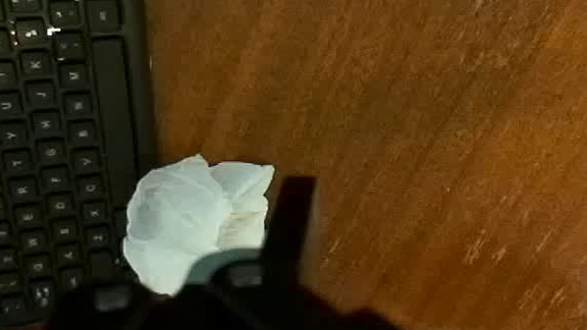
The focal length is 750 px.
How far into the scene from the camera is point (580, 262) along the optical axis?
631 millimetres

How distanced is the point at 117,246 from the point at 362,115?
0.187 meters

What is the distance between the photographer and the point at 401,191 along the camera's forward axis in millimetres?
560

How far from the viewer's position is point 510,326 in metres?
0.650

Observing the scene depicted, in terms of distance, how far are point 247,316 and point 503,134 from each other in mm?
477

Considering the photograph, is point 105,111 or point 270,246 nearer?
point 270,246

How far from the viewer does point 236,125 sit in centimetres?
50.8

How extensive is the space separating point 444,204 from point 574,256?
14.3 cm

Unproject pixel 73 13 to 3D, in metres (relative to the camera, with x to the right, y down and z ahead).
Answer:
(-0.124, -0.087, 0.439)

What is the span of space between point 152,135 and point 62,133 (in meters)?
0.053

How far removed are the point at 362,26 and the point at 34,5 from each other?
19.8 centimetres

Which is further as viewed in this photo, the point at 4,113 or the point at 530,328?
the point at 530,328

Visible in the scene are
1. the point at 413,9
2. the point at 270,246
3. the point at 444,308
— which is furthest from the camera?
the point at 444,308

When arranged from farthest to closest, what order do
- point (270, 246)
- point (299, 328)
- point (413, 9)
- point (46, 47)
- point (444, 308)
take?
point (444, 308) > point (413, 9) > point (46, 47) > point (270, 246) > point (299, 328)

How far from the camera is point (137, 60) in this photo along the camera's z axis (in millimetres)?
462

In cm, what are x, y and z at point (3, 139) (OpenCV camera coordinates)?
(-17.0, -1.6, 46.4)

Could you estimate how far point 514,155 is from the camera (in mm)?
564

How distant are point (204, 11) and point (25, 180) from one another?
151mm

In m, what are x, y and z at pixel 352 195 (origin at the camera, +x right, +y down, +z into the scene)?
(0.044, 0.022, 0.553)

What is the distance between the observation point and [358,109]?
0.519m

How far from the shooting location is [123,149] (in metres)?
0.487

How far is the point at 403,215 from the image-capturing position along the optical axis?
57.1 cm

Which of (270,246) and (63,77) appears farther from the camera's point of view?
(63,77)
